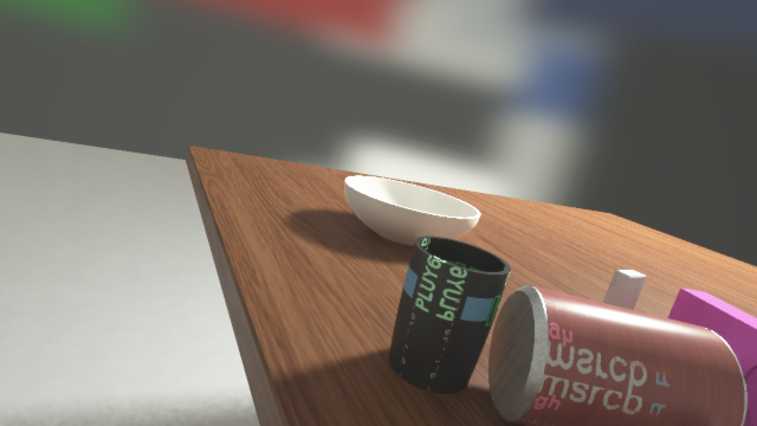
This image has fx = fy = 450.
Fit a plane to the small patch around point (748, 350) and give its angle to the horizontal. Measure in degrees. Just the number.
90
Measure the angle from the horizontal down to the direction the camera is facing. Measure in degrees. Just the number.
13
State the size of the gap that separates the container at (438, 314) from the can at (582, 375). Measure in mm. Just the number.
6
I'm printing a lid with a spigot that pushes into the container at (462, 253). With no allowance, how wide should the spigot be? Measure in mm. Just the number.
51
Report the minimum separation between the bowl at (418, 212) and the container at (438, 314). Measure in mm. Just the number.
176
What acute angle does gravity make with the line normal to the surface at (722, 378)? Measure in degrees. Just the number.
49
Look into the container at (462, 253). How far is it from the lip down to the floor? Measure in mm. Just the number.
75
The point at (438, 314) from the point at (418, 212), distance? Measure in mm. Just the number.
232
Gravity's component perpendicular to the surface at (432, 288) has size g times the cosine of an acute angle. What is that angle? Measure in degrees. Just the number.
89
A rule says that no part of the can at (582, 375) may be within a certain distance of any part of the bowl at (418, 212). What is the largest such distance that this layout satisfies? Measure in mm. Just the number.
197
